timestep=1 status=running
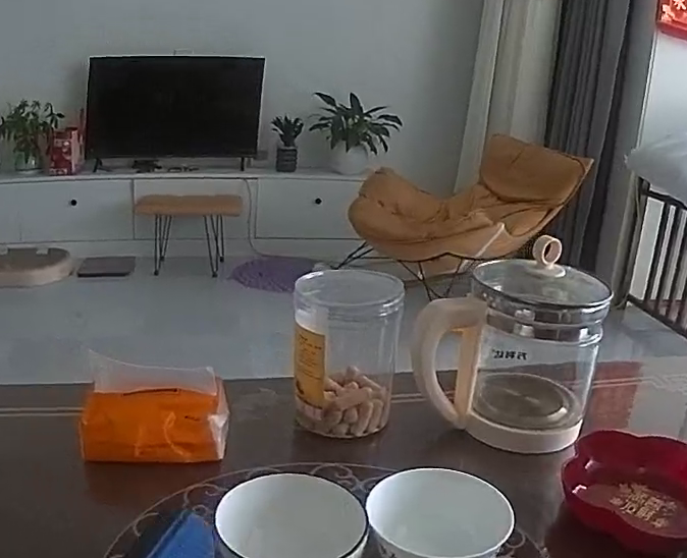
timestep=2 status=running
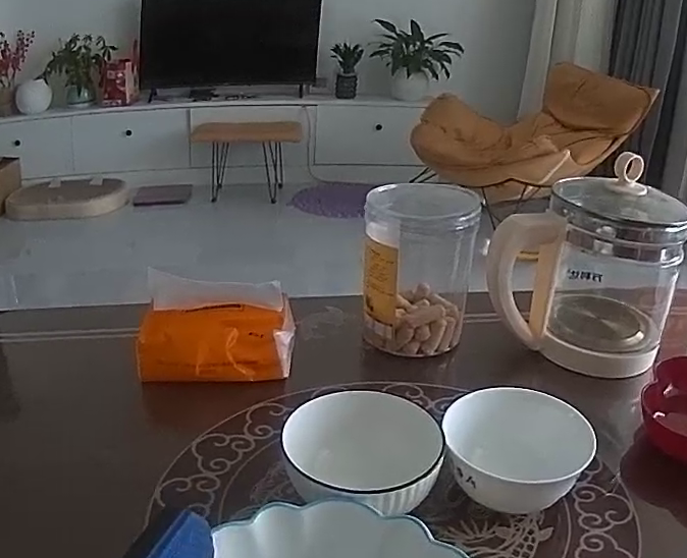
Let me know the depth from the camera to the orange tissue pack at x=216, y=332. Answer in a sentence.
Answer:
In camera coordinates, the orange tissue pack at x=216, y=332 has a depth of 22.8in.
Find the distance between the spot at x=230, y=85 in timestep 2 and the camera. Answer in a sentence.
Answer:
The distance from the camera to the spot at x=230, y=85 in timestep 2 is 114.5in.
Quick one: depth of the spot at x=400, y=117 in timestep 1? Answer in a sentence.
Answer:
Seen from the camera, the spot at x=400, y=117 in timestep 1 lies at a depth of 122.8in.
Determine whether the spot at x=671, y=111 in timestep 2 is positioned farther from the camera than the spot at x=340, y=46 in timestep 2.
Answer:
No
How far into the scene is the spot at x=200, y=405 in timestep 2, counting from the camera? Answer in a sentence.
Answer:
Measured from the camera, the spot at x=200, y=405 in timestep 2 is 21.8in away.
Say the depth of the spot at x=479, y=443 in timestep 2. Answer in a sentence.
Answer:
The z-distance from the camera to the spot at x=479, y=443 in timestep 2 is 18.2in.
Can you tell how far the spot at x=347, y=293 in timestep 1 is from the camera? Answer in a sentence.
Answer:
Looking through the camera, the spot at x=347, y=293 in timestep 1 is about 25.4in away.
